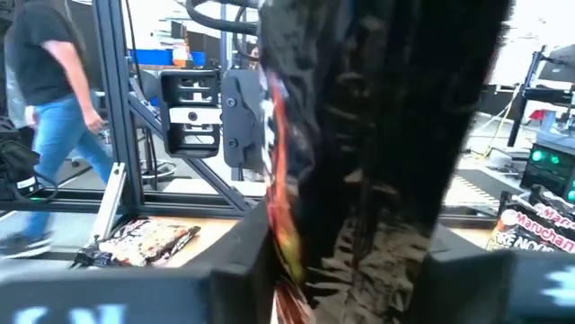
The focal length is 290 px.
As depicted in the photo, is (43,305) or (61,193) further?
(61,193)

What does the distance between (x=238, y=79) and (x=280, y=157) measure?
135 mm

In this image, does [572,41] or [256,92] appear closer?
[256,92]

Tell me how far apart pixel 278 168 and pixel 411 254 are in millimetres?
34

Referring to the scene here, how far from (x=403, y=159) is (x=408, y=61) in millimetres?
17

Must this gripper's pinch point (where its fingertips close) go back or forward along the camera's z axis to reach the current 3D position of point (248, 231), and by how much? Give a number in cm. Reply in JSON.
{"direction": "back", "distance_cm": 3.5}

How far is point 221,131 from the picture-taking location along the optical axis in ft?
0.678

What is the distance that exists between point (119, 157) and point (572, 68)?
4.137 metres

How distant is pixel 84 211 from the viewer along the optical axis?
55.5 cm

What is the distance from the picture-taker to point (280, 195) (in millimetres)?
65

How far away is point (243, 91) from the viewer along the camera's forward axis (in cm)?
18.4

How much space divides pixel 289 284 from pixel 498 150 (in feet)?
14.343

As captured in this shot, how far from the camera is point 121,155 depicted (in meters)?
0.530

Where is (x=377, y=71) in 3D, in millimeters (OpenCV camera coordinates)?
(15, -15, 47)

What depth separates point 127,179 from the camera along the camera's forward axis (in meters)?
0.543

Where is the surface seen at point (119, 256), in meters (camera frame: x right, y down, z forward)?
(-0.232, 0.131, 0.400)

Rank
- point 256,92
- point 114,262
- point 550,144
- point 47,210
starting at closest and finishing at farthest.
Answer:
point 256,92 → point 114,262 → point 47,210 → point 550,144

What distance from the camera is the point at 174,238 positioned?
450mm

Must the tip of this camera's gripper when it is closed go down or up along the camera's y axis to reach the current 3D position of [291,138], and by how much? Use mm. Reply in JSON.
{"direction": "up", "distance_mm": 23}

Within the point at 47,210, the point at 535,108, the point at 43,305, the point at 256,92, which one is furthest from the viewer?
the point at 535,108

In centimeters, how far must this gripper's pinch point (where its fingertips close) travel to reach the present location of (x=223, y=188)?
46.7

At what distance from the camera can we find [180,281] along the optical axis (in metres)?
0.034

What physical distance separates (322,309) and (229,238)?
0.097 ft

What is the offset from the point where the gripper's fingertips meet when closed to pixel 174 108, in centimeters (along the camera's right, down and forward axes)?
(-8.9, -5.6, 9.6)

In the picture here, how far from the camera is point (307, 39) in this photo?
4.9 centimetres

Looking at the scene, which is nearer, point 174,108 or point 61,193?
point 174,108

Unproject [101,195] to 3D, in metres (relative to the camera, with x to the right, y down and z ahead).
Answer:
(-0.373, 0.069, 0.582)
